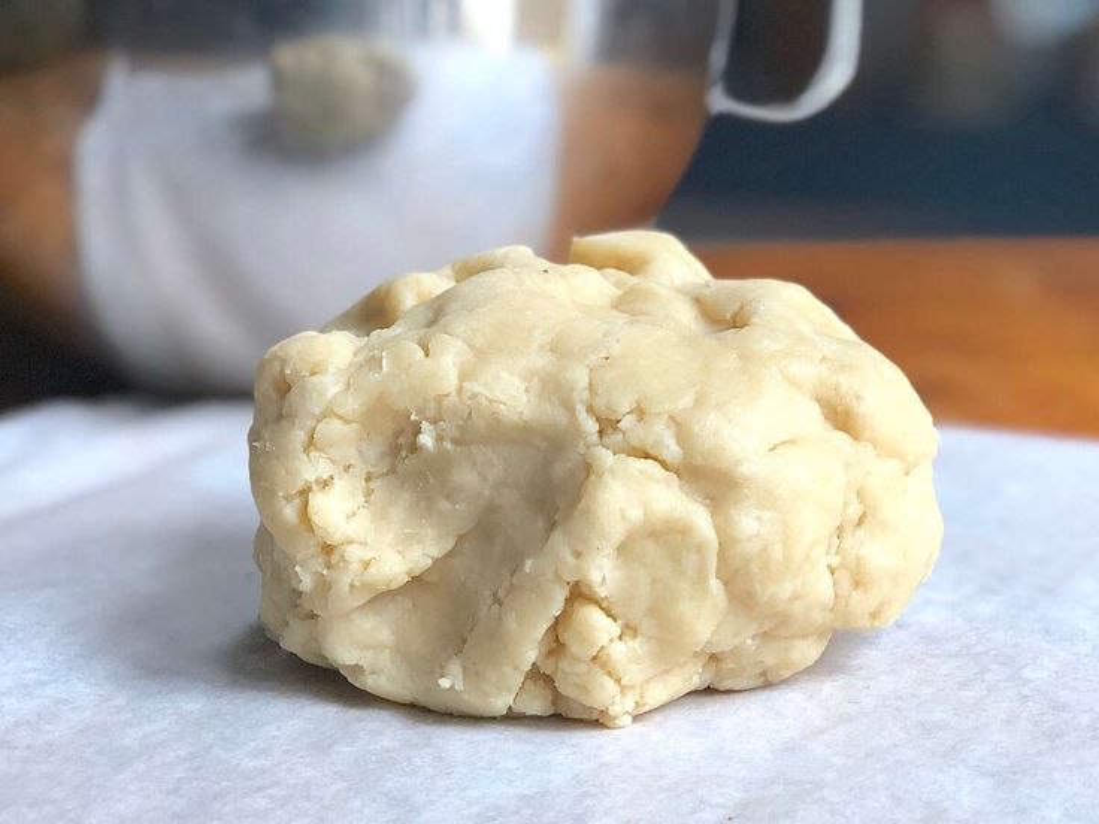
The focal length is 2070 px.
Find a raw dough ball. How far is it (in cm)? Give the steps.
Pixel: (584, 482)
Edges: (256, 494), (931, 470)
Span in pixels = √((931 - 256)² + (494 - 470)²) = 675 px
Physical span ≈ 13.5 cm
Depth = focal length · physical span / span in pixels = 2070 · 13.5 / 675 = 41.4 cm
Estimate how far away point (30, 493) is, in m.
0.53
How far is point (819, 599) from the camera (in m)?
0.42
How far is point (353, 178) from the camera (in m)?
0.57
